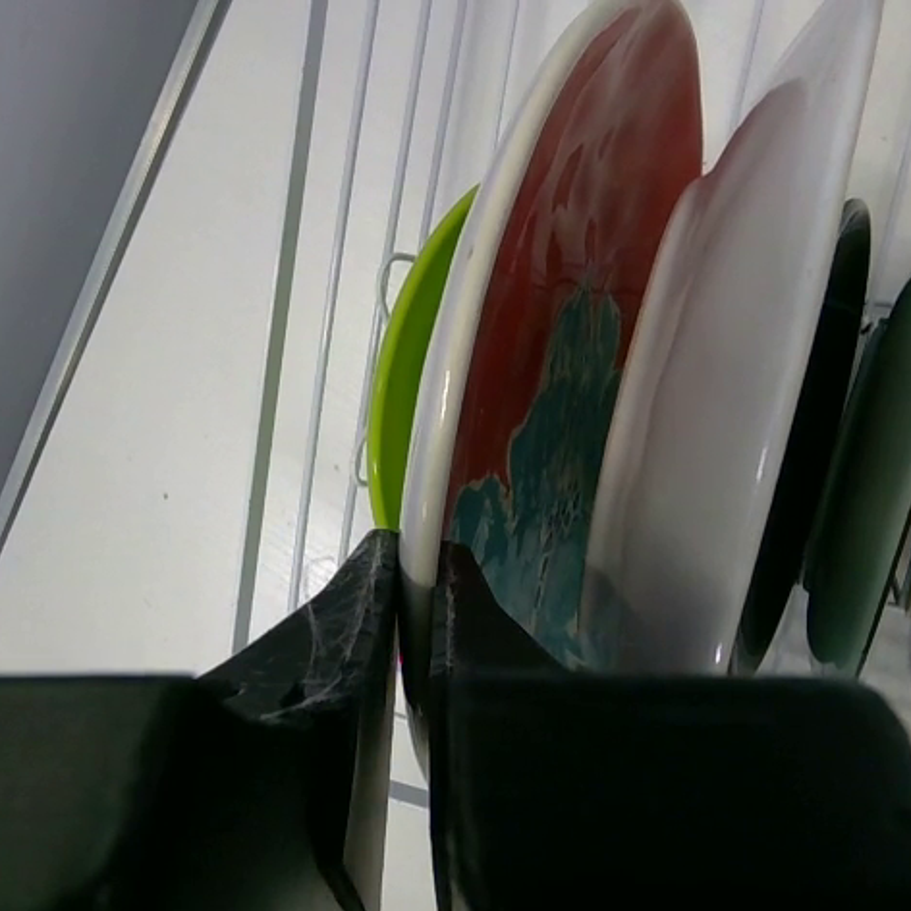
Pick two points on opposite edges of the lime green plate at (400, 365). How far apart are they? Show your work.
Actual span ≈ 8.1 cm
Edge pixels: (372, 509), (438, 225)
Apparent span = sqrt((438 - 372)^2 + (509 - 225)^2) = 292 px
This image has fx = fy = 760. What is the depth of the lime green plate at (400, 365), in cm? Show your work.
Depth = focal length * actual span / apparent span = 760 * 8.1 / 292 = 21.1 cm
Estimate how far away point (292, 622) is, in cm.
9.8
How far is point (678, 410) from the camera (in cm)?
12.6
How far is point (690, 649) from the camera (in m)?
0.111
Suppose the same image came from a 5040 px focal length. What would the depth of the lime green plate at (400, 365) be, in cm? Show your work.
Depth = focal length * actual span / apparent span = 5040 * 8.1 / 292 = 139.8 cm
